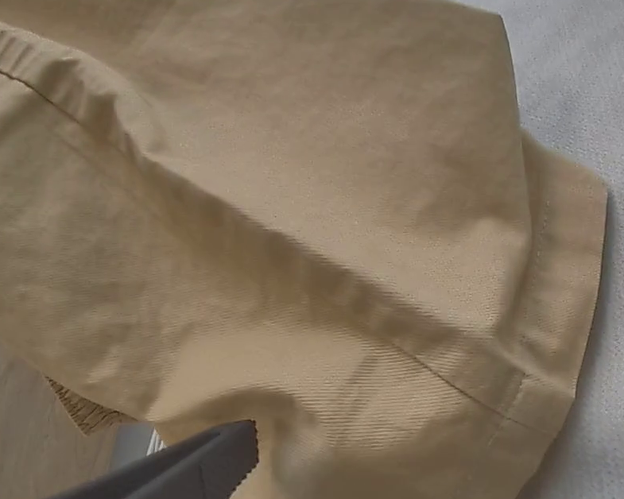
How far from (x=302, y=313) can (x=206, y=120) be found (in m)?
0.060

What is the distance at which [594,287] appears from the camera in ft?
0.313

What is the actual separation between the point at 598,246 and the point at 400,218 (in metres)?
0.061

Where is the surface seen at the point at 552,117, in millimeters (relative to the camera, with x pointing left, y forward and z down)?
(-100, 149, -57)

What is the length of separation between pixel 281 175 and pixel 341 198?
17 millimetres

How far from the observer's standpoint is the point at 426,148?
0.100 meters

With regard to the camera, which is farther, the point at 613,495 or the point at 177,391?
the point at 177,391

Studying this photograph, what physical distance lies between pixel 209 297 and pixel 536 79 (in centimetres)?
17.2

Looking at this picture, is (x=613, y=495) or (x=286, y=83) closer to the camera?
(x=613, y=495)

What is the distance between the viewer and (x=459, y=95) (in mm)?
100

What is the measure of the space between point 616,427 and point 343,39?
133 millimetres

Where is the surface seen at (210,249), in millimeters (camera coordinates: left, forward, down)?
(26, 106, 0)

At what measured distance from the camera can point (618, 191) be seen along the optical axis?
0.106 metres

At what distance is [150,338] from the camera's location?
0.404 feet

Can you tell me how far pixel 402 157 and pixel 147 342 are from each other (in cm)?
9.0

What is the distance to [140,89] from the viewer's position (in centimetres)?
12.4

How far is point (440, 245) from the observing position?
9.5 centimetres

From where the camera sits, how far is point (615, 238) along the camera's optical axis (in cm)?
10.2

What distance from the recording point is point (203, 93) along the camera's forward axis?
120mm

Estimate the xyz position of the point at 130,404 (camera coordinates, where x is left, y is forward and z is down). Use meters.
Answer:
(0.055, 0.119, 0.045)

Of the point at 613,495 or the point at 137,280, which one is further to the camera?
the point at 137,280
